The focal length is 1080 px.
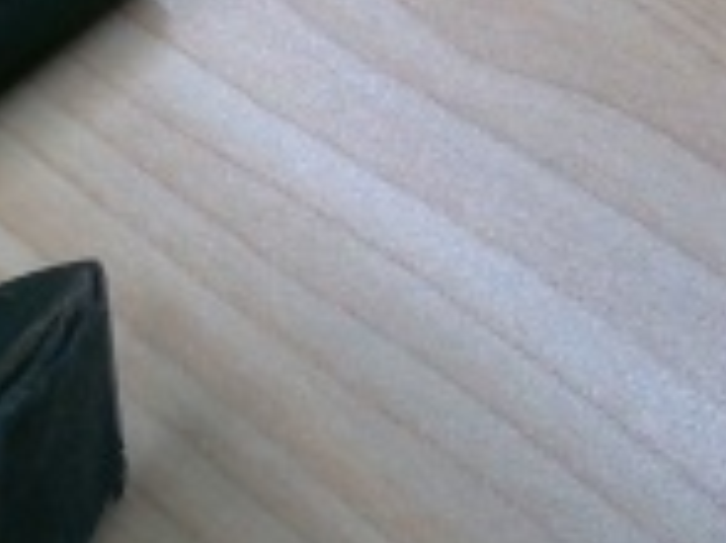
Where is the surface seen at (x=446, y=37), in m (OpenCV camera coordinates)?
(0.010, -0.028, 0.127)

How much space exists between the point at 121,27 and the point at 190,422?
5.0 centimetres

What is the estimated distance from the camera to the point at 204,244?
0.117 m

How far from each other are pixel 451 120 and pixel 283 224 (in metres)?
0.023

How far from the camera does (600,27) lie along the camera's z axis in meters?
0.127

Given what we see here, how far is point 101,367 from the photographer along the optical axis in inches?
3.40

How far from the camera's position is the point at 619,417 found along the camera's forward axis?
4.20 inches

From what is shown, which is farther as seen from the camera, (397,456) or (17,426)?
(397,456)

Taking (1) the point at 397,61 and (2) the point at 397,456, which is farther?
(1) the point at 397,61

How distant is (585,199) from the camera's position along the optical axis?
0.384 ft

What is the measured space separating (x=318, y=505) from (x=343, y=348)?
0.016 metres

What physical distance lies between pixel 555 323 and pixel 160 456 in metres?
0.042

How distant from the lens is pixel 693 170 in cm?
11.8

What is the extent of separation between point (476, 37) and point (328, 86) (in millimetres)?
19

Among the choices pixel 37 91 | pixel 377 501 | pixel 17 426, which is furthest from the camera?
pixel 37 91

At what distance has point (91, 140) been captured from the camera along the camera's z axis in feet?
0.403

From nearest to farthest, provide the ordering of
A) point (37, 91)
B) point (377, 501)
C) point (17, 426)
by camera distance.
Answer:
1. point (17, 426)
2. point (377, 501)
3. point (37, 91)

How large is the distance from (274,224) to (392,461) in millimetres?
29

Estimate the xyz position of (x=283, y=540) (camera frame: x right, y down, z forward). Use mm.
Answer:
(-7, 25, 103)

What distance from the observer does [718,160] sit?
0.119 metres

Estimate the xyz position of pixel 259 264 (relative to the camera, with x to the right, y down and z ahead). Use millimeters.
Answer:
(-11, -1, 115)

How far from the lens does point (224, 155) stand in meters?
0.121
